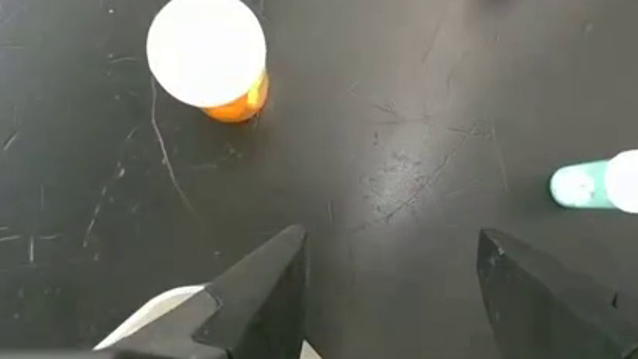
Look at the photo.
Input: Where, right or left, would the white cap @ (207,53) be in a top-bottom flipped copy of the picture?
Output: left
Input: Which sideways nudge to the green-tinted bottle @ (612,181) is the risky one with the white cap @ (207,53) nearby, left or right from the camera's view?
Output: left
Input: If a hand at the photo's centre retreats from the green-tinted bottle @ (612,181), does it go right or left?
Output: left
